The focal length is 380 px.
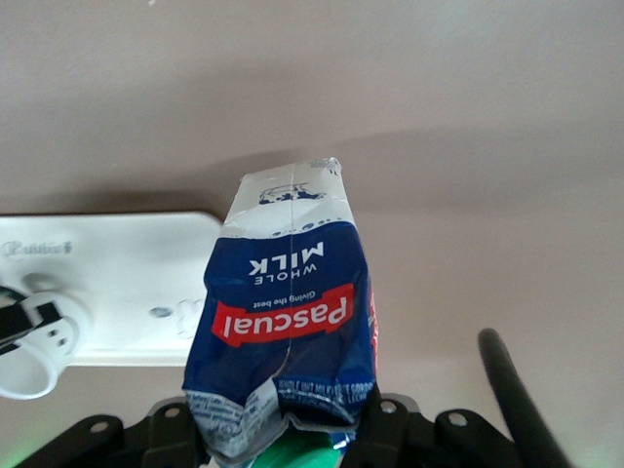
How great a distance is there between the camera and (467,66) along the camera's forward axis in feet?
1.096

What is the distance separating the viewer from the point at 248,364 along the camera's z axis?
10.8 cm

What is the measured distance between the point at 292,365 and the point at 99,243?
401 mm

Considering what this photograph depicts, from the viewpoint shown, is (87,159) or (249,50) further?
(87,159)

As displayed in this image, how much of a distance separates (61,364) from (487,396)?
1.792 ft

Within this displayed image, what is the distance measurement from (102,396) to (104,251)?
0.873ft

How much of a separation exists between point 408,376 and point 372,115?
0.353 meters

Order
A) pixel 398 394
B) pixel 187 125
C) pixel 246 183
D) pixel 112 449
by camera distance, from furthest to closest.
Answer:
pixel 398 394 > pixel 187 125 > pixel 246 183 > pixel 112 449

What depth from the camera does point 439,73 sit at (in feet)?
1.109

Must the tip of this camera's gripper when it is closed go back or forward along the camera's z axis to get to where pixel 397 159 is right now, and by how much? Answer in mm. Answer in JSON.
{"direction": "forward", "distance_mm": 212}

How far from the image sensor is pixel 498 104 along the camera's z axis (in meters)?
0.348

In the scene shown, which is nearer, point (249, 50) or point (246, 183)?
point (246, 183)

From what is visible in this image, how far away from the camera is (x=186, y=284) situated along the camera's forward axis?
17.68 inches

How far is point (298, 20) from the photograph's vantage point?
32.3cm

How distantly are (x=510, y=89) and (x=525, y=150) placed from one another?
6.3cm

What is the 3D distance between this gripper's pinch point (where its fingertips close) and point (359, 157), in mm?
260

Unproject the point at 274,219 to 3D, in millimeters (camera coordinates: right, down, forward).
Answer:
(-18, -7, 171)

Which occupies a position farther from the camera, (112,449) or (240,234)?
(240,234)

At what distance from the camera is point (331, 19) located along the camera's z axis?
32.2 centimetres

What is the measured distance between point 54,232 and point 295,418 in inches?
17.06

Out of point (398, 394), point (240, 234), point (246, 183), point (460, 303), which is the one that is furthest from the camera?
point (398, 394)

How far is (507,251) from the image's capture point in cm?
41.8

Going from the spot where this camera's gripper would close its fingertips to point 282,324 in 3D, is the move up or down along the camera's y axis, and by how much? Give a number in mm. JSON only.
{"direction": "up", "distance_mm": 32}

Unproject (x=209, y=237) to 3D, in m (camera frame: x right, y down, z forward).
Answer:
(-0.116, 0.002, 0.416)

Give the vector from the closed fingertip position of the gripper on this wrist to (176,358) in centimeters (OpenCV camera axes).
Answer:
(-17.4, 10.5, 34.1)

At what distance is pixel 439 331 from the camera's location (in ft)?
1.559

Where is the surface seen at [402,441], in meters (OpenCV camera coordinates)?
(0.023, 0.054, 0.098)
